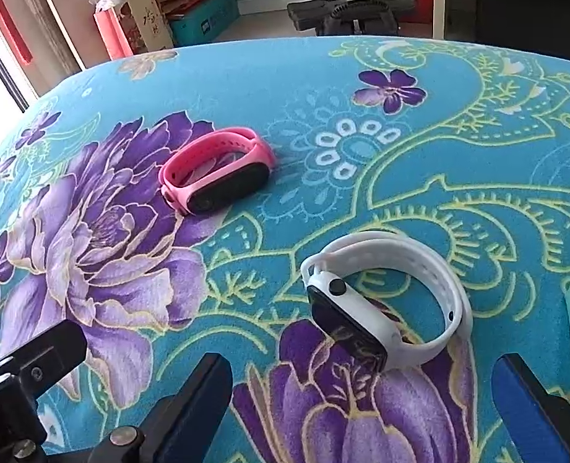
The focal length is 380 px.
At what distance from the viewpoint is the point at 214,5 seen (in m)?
1.34

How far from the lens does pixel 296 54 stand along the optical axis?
0.27 meters

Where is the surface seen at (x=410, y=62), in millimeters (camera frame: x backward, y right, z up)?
(-223, 78, 114)

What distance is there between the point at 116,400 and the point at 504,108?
0.25 metres

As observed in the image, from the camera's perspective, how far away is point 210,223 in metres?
0.19

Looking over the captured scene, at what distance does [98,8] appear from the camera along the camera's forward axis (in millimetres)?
1033

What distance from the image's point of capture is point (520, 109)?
0.18 meters

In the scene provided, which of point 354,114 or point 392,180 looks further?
point 354,114

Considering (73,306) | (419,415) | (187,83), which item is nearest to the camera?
(419,415)

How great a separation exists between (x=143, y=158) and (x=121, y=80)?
15.5 centimetres

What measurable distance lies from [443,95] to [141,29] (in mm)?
1253

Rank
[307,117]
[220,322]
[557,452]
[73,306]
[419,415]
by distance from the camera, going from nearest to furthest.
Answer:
[557,452] < [419,415] < [220,322] < [73,306] < [307,117]

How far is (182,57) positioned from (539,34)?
1020 mm

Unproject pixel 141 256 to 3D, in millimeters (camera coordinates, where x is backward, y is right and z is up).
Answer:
(-192, -77, -12)

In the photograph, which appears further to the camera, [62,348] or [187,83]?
[187,83]

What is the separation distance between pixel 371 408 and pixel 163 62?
34.6 cm

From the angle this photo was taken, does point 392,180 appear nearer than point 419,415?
No

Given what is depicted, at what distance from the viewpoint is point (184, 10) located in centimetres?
123.8

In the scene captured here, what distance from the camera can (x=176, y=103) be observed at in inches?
10.70

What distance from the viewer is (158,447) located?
0.07m

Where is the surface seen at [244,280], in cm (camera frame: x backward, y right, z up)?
(-16.5, -1.8, -2.1)

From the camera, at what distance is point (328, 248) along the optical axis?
14.1cm

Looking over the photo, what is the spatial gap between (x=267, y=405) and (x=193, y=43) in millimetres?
1465
